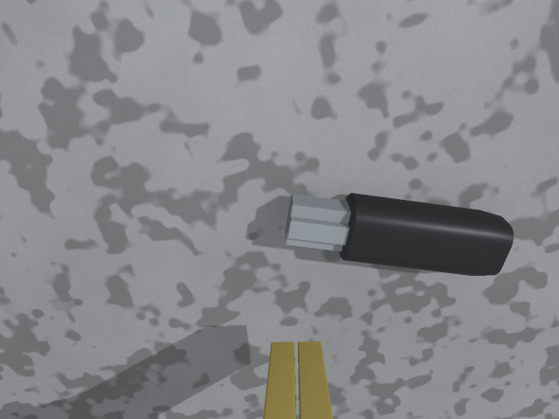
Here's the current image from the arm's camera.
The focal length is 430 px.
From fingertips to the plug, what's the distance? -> Approx. 1.7 in
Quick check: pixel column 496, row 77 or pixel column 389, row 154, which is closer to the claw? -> Pixel column 389, row 154
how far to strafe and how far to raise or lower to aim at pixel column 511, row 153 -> Right 2.2 in / up 2.0 in
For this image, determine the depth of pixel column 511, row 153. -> Approx. 4.3 in
